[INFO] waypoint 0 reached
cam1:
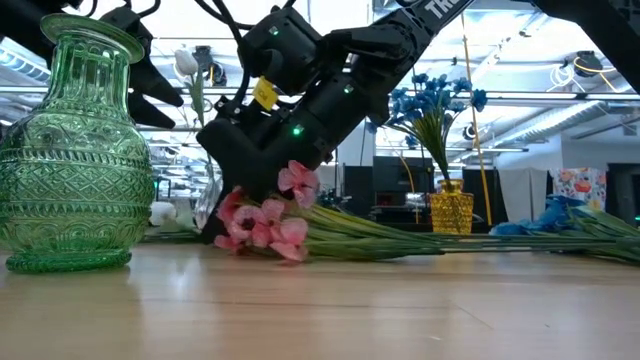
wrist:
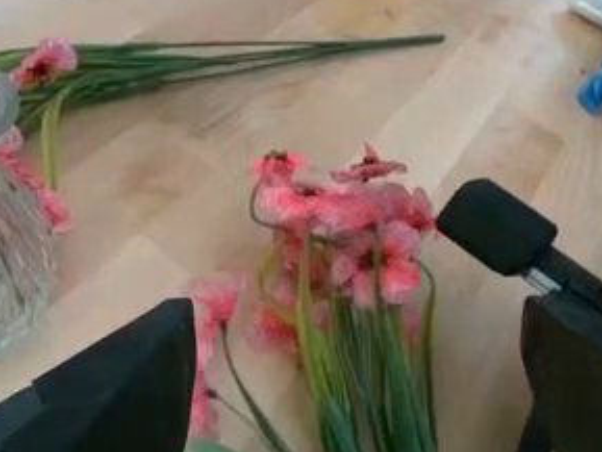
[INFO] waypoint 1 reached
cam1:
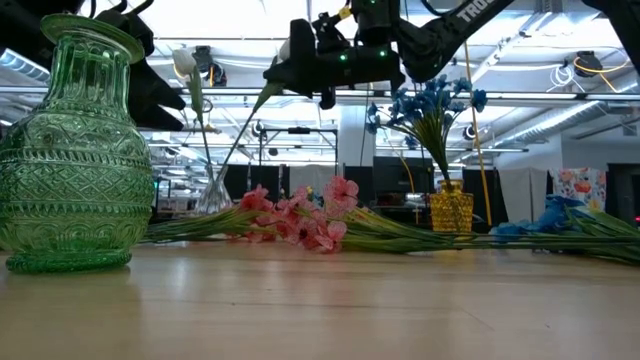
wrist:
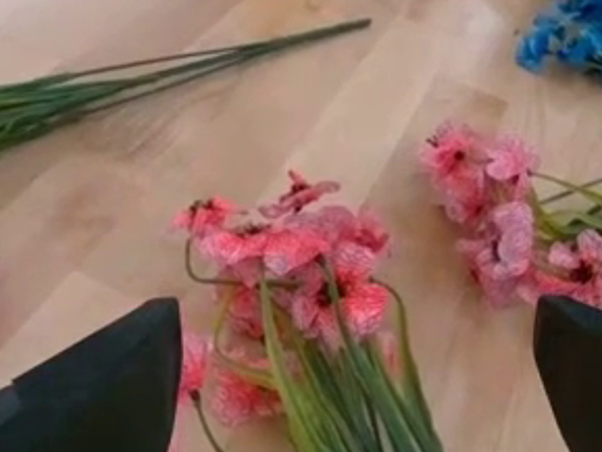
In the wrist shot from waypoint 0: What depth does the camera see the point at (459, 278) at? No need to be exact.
Around 34 cm.
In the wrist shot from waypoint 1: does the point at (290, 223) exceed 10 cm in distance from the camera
Yes
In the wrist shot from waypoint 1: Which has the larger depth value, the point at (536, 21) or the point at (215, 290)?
The point at (536, 21) is further.
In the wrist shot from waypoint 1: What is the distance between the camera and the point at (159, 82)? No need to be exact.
About 38 cm from the camera.
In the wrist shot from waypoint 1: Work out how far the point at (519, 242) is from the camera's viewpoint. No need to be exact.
About 28 cm.
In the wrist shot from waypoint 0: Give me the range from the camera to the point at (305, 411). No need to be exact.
27 cm, roughly.
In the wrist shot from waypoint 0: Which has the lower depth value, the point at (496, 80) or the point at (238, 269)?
It's the point at (238, 269).
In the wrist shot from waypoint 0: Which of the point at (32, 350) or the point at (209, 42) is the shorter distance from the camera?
The point at (32, 350) is in front.
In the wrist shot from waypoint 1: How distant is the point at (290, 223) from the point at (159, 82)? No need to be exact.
Just about 17 cm.
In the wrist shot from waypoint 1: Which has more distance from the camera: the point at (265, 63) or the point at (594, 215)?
The more distant is the point at (265, 63).
